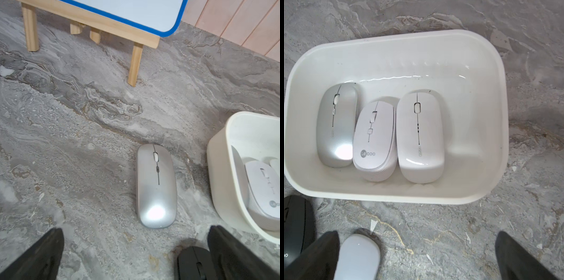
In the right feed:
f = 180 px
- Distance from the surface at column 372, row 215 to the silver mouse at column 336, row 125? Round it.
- 5 inches
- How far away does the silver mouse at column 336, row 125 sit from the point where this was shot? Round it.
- 9 inches
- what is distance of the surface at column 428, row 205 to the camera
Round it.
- 9 inches
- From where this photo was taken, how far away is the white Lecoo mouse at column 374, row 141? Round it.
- 9 inches
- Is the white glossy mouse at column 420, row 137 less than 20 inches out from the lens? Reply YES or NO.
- YES
